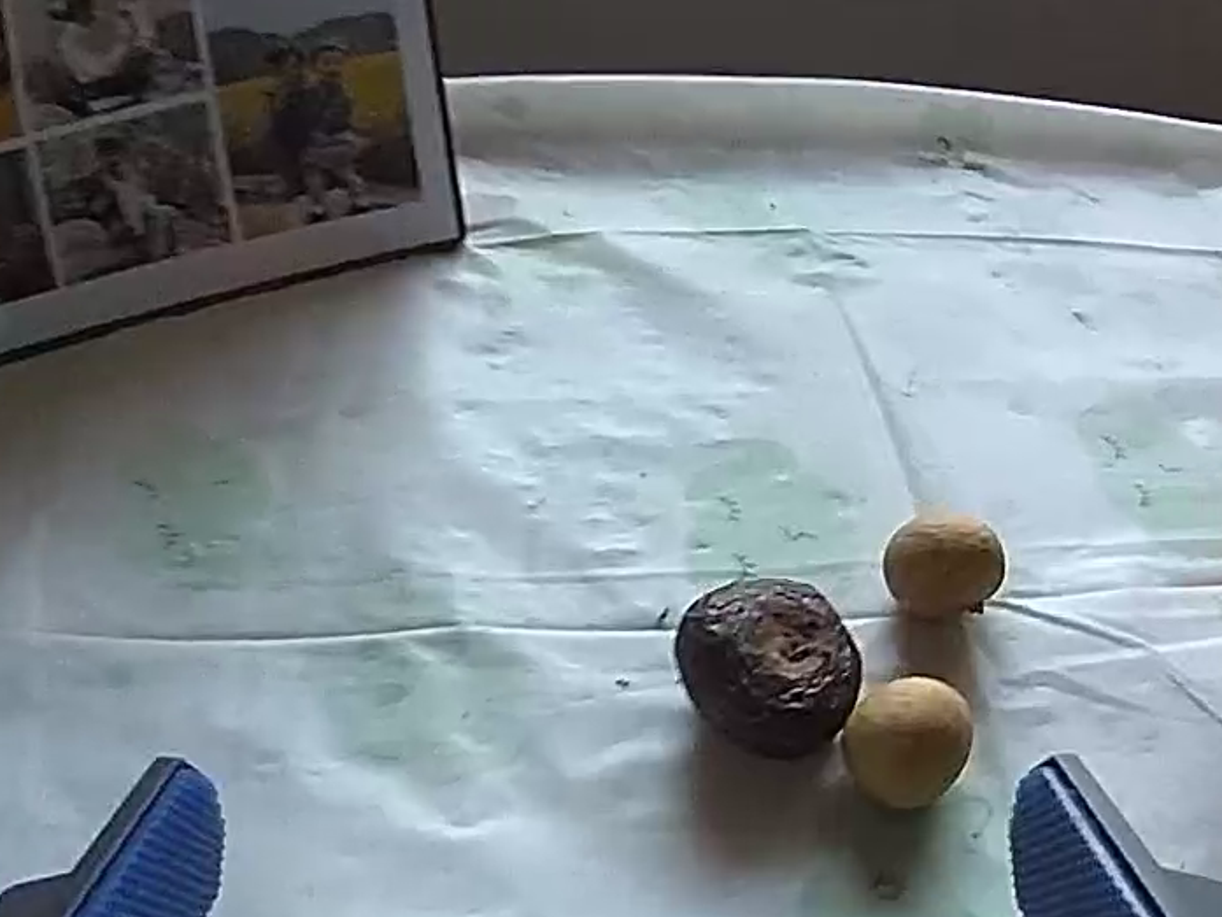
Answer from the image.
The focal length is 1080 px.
The dark wrinkled fruit near <770, 663>: how wide? (in centimeters) Return JSON.

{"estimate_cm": 3.6}

